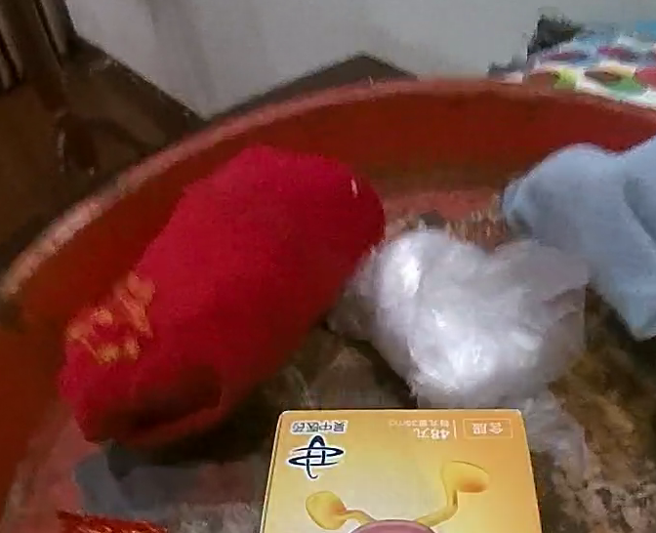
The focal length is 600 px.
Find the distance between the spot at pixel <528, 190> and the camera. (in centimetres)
About 17.2 cm.
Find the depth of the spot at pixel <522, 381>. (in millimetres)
About 137 mm.
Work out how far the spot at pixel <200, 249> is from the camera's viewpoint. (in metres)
About 0.148 m.
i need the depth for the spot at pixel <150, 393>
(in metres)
About 0.138 m.
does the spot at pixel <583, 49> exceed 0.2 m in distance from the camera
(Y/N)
Y.
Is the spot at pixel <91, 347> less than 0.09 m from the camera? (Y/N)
N.
